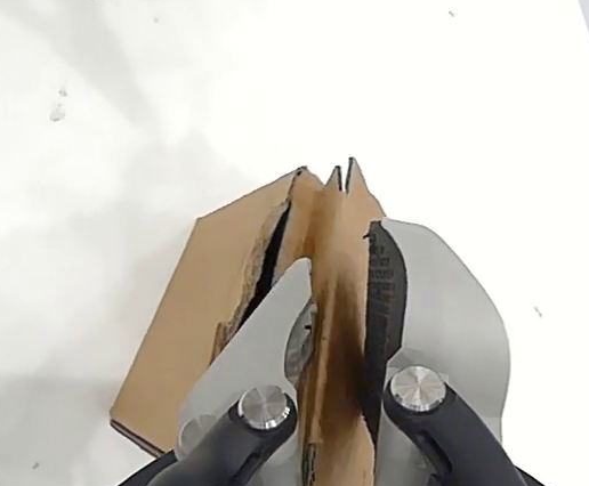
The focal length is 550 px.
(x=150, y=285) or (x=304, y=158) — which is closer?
(x=150, y=285)

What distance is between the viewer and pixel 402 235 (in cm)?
11.1

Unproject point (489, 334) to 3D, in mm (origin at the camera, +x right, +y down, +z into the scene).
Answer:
(32, 16, 93)

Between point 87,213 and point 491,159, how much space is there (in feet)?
0.698

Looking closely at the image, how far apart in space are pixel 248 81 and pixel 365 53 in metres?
0.069

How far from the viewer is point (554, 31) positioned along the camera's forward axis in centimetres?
35.5

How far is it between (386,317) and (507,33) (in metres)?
0.290

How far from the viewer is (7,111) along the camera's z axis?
0.201m

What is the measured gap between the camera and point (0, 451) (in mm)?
184

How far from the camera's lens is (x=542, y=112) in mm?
337

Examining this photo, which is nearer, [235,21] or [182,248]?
[182,248]

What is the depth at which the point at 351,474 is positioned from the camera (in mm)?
116

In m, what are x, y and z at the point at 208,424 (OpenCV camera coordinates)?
(-0.014, 0.028, 0.086)

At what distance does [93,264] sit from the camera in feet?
0.674

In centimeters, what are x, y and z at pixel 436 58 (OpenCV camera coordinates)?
(7.3, -10.0, 30.0)

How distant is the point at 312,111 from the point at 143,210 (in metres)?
0.090

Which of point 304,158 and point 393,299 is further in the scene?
point 304,158

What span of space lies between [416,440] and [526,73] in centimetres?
31.6

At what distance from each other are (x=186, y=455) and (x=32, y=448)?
132 mm

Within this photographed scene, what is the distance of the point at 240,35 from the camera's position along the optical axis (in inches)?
9.70

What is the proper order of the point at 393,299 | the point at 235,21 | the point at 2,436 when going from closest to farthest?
1. the point at 393,299
2. the point at 2,436
3. the point at 235,21

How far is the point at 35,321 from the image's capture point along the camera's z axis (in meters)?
0.195

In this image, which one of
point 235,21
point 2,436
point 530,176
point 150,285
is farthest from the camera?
point 530,176
